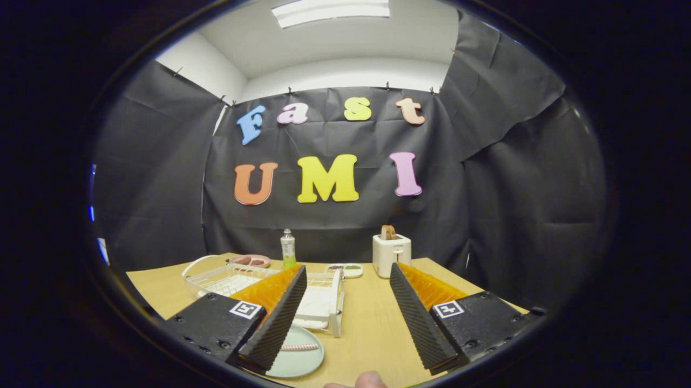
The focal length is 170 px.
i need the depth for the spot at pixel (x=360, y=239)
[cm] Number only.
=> 93.9
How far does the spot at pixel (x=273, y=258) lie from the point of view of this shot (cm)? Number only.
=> 91.8
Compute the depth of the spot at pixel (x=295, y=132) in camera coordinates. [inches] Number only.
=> 41.1
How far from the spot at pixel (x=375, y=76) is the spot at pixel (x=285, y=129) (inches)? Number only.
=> 39.9
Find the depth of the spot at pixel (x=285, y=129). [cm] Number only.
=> 105.0
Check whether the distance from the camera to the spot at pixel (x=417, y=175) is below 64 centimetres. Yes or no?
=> no
